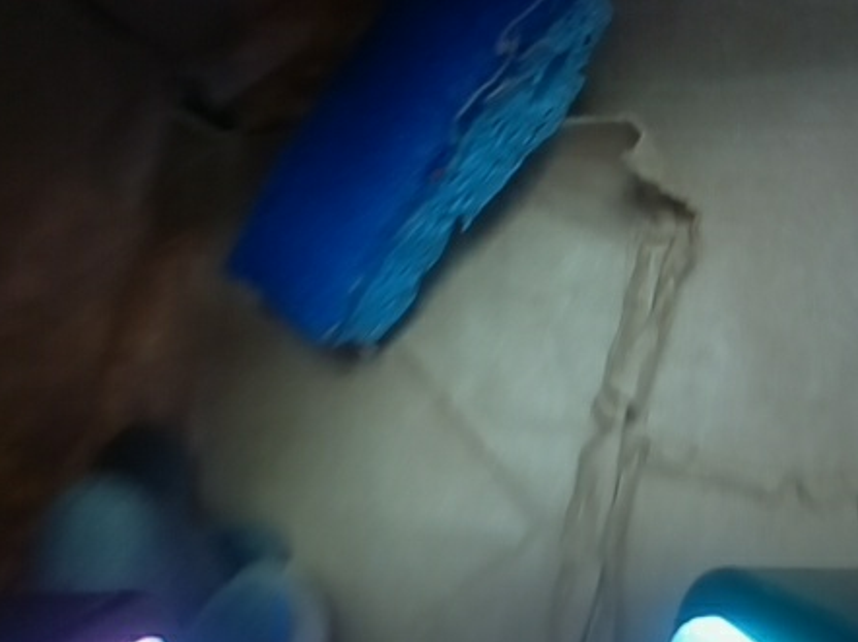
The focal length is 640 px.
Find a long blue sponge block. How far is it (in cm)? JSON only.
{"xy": [466, 72], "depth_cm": 10.4}
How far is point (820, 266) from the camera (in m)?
0.116
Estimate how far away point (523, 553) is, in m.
0.125
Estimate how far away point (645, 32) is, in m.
0.129
